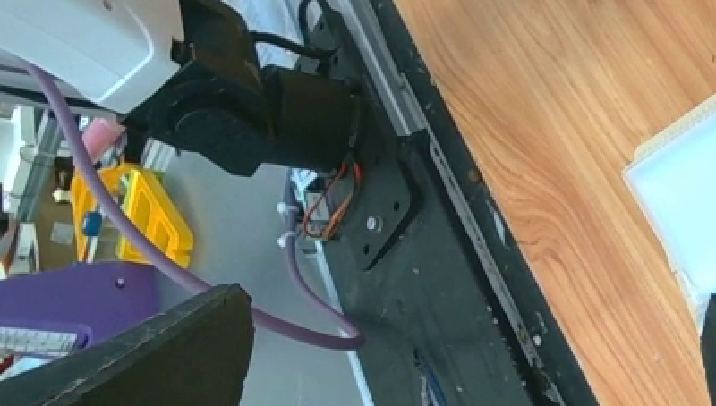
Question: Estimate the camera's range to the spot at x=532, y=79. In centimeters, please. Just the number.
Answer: 39

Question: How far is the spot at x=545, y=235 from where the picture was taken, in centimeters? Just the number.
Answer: 37

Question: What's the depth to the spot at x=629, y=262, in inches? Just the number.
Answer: 13

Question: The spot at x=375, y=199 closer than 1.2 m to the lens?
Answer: yes

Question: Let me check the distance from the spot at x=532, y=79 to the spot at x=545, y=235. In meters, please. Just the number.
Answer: 0.08

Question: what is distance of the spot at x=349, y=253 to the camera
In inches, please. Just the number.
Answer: 20

